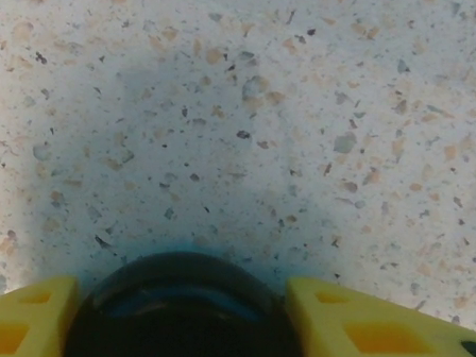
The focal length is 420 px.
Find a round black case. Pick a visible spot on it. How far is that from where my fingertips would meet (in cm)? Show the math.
Where the fingertips would meet: at (184, 297), depth ≈ 9.3 cm
Round black case: at (182, 346), depth ≈ 7.5 cm
Ahead = object depth - fingertip depth = 7.5 - 9.3 = -1.8 cm
Right of the fingertips ≈ -0.1 cm
Down from the fingertips ≈ 0.2 cm
Distance = √(ahead² + right² + down²) = √((-1.8)² + (-0.1)² + 0.2²) = 1.8 cm
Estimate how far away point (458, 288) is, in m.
0.094
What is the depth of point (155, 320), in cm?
7.6
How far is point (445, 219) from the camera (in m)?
0.093
